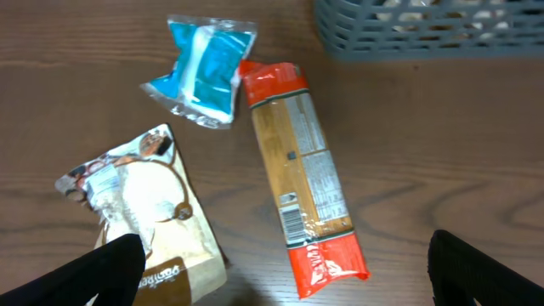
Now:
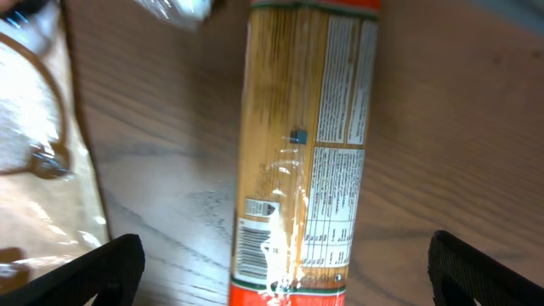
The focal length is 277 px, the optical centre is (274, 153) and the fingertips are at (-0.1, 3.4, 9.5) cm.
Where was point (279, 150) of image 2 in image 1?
[284, 165]
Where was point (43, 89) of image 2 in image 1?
[174, 178]
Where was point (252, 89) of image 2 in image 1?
[262, 143]
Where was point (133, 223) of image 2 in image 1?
[228, 235]
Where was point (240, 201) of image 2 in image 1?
[276, 199]
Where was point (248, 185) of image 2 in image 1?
[277, 189]
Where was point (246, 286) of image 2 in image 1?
[295, 246]
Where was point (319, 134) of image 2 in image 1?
[300, 151]
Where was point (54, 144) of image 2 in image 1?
[182, 202]
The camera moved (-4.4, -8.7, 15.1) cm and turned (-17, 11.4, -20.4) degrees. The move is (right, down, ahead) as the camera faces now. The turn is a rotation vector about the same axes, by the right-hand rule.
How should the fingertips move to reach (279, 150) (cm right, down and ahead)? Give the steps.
Match in image 1: (284, 165)
Lens distortion: small
Corrected for the turn = (284, 165) rotated by (17, -11.4, 20.4) degrees = (239, 75)
Shift in y = 75 − 150 = -75 px
Pixels from centre = 75 − 153 = -78 px
Depth = (focal length × move down − pixels from centre × move ahead) ÷ shift = (277 × (-8.7) − (-78) × 15.1) ÷ (-75) = (-2409.9 − (-1177.8)) ÷ (-75) = -1232.1 ÷ (-75) = 16.4 cm
Right of the camera = (x − centre x) × depth ÷ focal length = (279 − 274) × 16.4 ÷ 277 = 0.3 cm
Down from the camera = (y − centre y) × depth ÷ focal length = (150 − 153) × 16.4 ÷ 277 = -0.2 cm
From the fingertips = (right, down, depth) − fingertips = (0.3, -0.2, 16.4) − (-0.1, 3.4, 9.5) = (0.4, -3.6, 6.9) cm
Between the fingers? no
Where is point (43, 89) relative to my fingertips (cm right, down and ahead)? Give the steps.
Match in image 1: (174, 178)
Lens distortion: small
Corrected for the turn = (174, 178) rotated by (17, -11.4, 20.4) degrees = (114, 42)
Shift in x = 114 − 43 = 71 px
Pixels from centre = 114 − 274 = -160 px
Depth = (focal length × move right − pixels from centre × move ahead) ÷ shift = (277 × (-4.4) − (-160) × 15.1) ÷ 71 = (-1218.8 − (-2416)) ÷ 71 = 1197.2 ÷ 71 = 16.9 cm
Right of the camera ≈ -14.3 cm
Down from the camera ≈ -3.9 cm
From the fingertips = (right, down, depth) − fingertips = (-14.3, -3.9, 16.9) − (-0.1, 3.4, 9.5) = (-14.2, -7.3, 7.4) cm
Between the fingers? no
